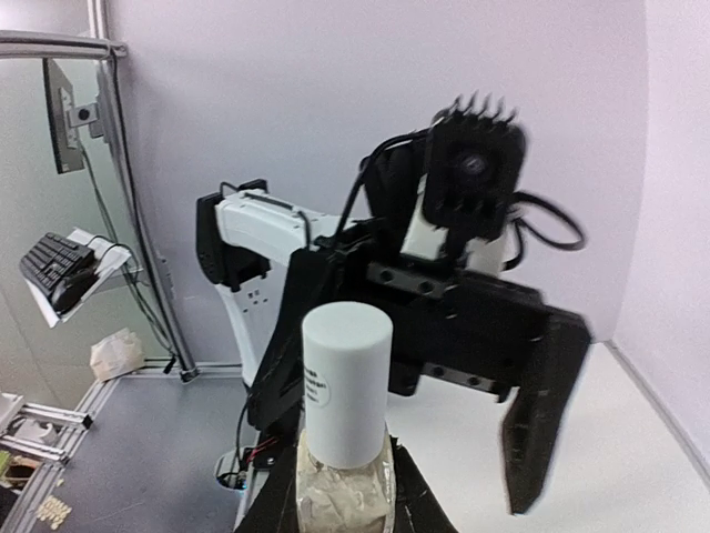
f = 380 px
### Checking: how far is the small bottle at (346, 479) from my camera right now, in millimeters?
69 mm

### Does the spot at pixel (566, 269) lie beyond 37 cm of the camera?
yes

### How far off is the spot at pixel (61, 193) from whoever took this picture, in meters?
1.015 m

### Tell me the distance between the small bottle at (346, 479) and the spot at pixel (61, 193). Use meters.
1.371 m

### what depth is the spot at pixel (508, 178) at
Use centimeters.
12.7 cm

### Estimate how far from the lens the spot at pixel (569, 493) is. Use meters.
0.467 m

